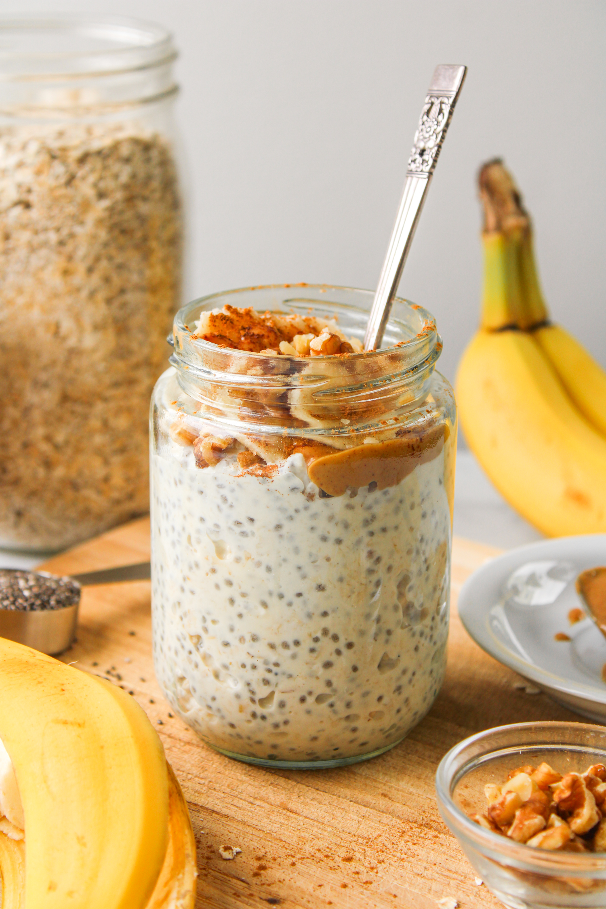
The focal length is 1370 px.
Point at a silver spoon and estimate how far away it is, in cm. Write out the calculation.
Location: (413, 192)
Edges: (370, 347), (449, 64)
Size in pixels = √((449 - 370)² + (347 - 64)²) = 294 px
True size ≈ 8.0 cm
Distance from the camera = focal length · true size / size in pixels = 1370 · 8.0 / 294 = 37.3 cm
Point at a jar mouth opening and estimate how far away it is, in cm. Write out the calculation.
Location: (308, 376)
Edges: (172, 362), (433, 362)
Size in pixels = 433 - 172 = 261 px
True size ≈ 7.0 cm
Distance from the camera = focal length · true size / size in pixels = 1370 · 7.0 / 261 = 36.7 cm
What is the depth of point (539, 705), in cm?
42.6
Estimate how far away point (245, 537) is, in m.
0.36
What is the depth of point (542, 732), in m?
0.37
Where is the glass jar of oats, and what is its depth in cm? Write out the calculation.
Location: (300, 525)
Edges: (300, 285), (300, 765)
Size in pixels = 765 - 285 = 480 px
True size ≈ 13.0 cm
Distance from the camera = focal length · true size / size in pixels = 1370 · 13.0 / 480 = 37.1 cm
